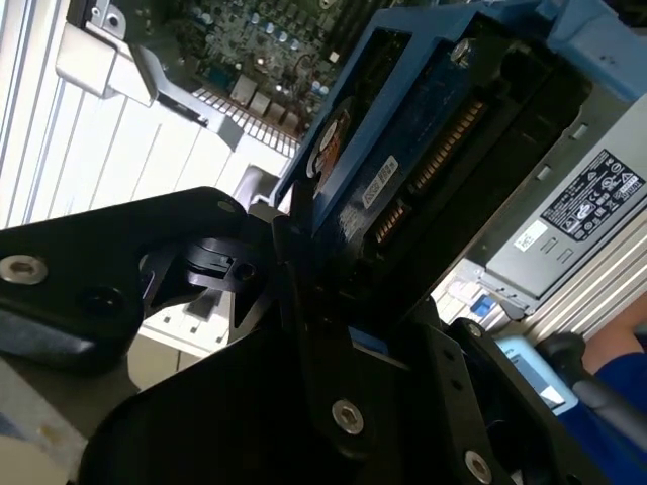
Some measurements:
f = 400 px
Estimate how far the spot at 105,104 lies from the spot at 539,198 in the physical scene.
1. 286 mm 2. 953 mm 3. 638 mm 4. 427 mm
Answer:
4.
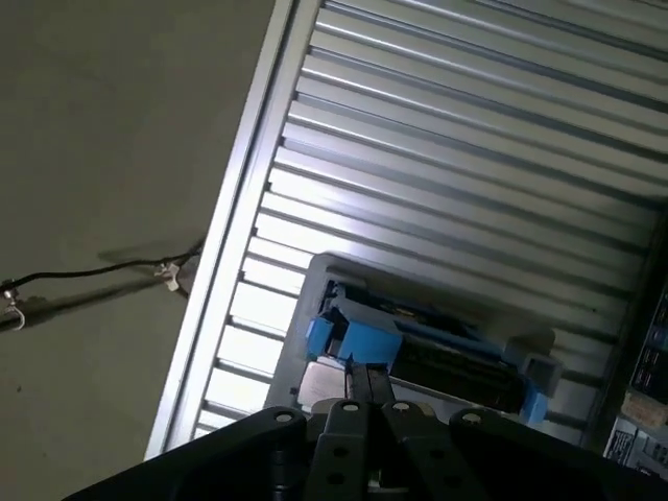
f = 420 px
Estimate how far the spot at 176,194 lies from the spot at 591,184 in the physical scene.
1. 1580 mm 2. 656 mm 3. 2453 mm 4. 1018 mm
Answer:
4.
